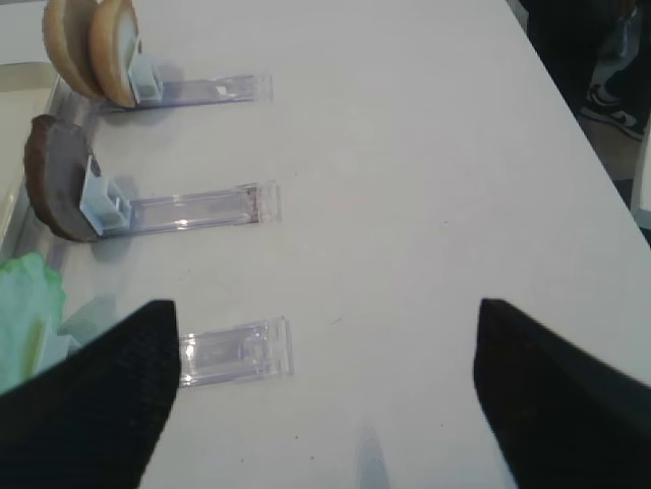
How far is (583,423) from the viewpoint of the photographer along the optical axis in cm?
7.6

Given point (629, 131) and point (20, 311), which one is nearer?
point (20, 311)

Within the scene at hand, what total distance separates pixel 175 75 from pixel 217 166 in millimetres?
139

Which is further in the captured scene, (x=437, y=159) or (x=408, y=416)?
(x=437, y=159)

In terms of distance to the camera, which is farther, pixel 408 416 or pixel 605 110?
pixel 605 110

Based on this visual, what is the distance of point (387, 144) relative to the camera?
442 mm

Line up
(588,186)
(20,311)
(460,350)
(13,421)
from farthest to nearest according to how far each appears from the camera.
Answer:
(588,186) → (460,350) → (20,311) → (13,421)

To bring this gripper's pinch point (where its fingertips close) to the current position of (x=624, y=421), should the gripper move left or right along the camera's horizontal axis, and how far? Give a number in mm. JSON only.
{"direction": "right", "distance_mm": 41}

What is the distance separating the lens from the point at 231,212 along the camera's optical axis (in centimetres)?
40.0

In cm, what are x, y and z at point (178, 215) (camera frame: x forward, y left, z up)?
(40.0, 12.0, 1.1)

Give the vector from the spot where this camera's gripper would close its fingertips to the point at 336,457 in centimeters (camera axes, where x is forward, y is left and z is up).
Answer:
(16.7, -0.5, -10.7)

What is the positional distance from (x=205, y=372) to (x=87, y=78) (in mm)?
273

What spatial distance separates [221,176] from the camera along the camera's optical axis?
423 millimetres

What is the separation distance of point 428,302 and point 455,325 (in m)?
0.02

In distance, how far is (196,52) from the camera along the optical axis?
530 mm

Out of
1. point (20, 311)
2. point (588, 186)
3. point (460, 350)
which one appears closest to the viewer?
point (20, 311)

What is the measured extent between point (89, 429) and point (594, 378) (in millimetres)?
82

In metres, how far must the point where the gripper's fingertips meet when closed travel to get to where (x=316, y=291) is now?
0.23

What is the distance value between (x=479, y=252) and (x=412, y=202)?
0.07m

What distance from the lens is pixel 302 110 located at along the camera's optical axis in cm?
47.1

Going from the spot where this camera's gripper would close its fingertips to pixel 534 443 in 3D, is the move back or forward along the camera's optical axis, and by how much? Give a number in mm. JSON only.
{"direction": "back", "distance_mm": 29}

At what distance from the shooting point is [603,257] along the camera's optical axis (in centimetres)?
36.6

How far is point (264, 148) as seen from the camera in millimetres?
443

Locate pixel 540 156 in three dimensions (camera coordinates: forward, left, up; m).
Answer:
(0.428, -0.182, 0.062)

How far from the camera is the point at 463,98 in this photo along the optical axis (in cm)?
47.5

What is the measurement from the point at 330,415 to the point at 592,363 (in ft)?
0.78

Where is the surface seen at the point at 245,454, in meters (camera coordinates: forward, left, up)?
(0.292, 0.048, -0.132)
